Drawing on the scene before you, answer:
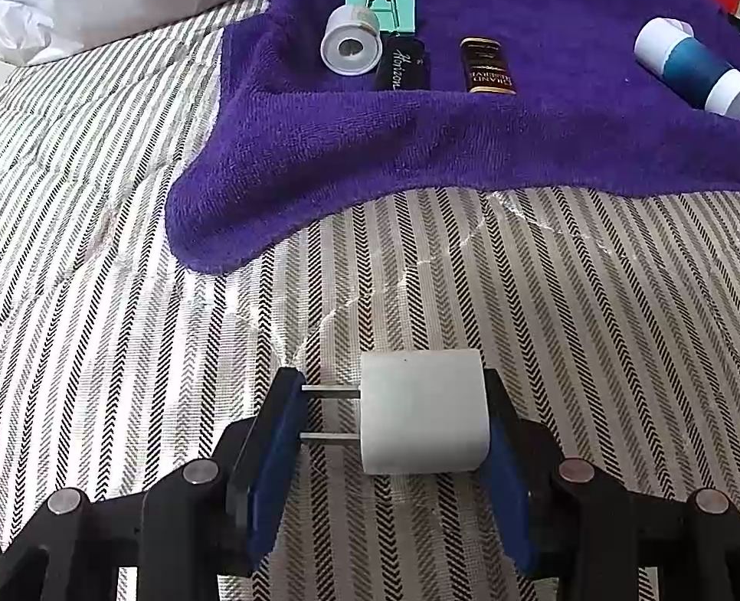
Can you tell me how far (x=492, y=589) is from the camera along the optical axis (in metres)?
0.097

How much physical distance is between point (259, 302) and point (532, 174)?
0.109 m

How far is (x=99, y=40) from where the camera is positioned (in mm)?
261

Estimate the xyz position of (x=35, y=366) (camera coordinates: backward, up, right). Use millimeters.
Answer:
(-130, -25, -114)

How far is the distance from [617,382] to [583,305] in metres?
0.029

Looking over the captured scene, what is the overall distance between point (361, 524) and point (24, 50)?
38.2cm

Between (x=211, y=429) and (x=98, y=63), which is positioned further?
(x=98, y=63)

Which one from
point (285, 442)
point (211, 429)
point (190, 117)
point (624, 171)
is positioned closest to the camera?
point (285, 442)

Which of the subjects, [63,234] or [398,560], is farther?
[63,234]

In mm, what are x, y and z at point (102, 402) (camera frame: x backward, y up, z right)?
(-124, -32, -81)

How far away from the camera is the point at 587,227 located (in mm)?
161

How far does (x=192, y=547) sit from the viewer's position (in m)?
0.061

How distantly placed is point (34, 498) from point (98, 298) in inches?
2.88

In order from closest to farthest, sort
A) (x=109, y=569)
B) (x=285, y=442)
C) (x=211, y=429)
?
(x=109, y=569) < (x=285, y=442) < (x=211, y=429)

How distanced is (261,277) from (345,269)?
0.027 m

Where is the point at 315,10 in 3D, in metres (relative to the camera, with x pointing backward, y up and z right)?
(-0.230, 0.164, -0.032)

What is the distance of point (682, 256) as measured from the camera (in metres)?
0.153

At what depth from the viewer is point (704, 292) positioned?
0.472 ft

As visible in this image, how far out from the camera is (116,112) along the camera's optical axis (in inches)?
8.40

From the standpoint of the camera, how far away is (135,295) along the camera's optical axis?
0.147 m

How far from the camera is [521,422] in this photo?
0.094 m

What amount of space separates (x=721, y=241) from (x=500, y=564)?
0.515 ft

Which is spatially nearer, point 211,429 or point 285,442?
point 285,442
